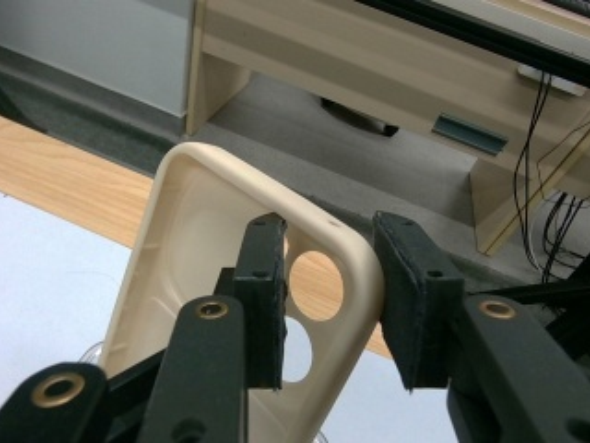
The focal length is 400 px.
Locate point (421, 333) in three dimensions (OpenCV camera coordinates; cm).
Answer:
(2.4, 2.1, 7.5)

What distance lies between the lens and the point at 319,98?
6.695 feet

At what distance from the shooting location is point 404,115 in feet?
4.029

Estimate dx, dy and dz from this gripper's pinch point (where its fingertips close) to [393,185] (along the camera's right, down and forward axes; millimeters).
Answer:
(393, -153, 1522)

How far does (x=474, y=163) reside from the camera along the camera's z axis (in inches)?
74.45

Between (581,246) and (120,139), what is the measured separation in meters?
1.708

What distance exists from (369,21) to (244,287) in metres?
1.182

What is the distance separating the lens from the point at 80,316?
236 mm

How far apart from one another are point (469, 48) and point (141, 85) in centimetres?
107.3

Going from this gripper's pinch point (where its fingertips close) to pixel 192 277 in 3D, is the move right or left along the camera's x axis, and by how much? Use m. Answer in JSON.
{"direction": "left", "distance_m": 0.048}

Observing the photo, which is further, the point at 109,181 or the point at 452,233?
the point at 452,233

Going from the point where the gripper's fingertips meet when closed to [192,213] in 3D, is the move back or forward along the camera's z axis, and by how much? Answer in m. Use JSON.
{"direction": "forward", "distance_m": 0.040}

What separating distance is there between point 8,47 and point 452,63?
157.4 centimetres

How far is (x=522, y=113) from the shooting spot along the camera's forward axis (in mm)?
1117

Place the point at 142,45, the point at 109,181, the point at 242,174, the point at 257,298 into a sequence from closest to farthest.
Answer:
the point at 257,298, the point at 242,174, the point at 109,181, the point at 142,45

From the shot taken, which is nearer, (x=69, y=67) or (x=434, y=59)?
(x=434, y=59)

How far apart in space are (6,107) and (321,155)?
3.591 ft

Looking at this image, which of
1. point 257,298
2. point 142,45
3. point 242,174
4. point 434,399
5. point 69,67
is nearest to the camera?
point 257,298

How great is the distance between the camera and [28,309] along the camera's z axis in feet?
0.759

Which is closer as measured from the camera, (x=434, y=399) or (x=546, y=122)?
(x=434, y=399)

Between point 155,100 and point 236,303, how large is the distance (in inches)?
59.81

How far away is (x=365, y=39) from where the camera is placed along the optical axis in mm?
1128

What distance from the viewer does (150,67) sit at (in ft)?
4.454

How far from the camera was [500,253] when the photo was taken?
1.483 m

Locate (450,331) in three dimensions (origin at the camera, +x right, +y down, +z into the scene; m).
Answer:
(0.029, 0.020, 0.074)

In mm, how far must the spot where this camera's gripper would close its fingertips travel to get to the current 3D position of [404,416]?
182

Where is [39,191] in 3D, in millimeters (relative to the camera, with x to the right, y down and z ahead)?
(-211, -25, 327)
